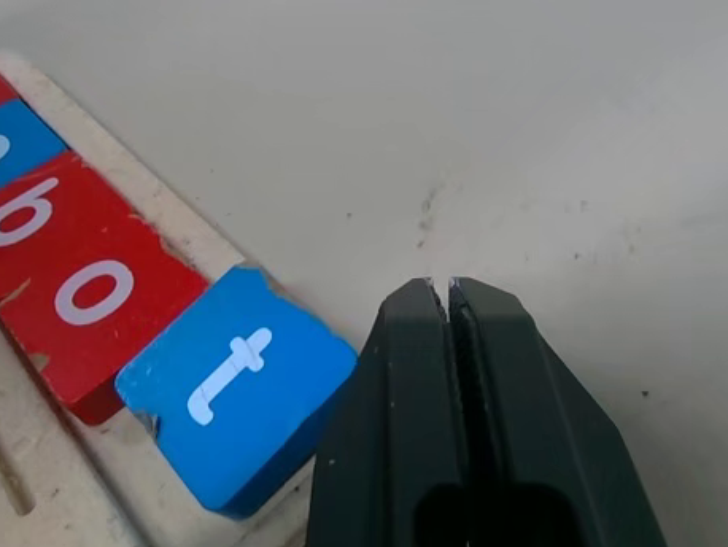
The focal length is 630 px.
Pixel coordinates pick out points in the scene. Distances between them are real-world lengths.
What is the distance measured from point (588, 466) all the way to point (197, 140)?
0.430ft

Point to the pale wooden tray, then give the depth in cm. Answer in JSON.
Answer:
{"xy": [38, 530], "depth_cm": 10.0}

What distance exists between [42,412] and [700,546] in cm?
10.8

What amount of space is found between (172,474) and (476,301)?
58 mm

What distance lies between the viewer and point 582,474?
0.201ft

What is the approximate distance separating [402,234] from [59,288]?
6.8 cm

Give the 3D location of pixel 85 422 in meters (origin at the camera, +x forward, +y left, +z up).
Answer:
(0.108, 0.047, -0.025)

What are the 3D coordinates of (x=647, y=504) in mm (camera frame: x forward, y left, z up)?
(62, -28, -23)

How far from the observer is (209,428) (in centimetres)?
9.7

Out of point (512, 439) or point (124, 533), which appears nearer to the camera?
point (512, 439)

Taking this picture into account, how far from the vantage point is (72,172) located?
0.140 metres

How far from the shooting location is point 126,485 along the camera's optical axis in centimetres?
10.5

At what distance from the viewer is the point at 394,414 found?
0.217 feet

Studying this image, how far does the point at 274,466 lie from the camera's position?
9.5 centimetres

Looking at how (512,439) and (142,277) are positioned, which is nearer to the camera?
(512,439)

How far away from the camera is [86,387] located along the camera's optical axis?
0.344ft

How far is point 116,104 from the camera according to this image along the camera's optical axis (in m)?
0.178

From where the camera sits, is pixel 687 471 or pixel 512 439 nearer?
pixel 512 439
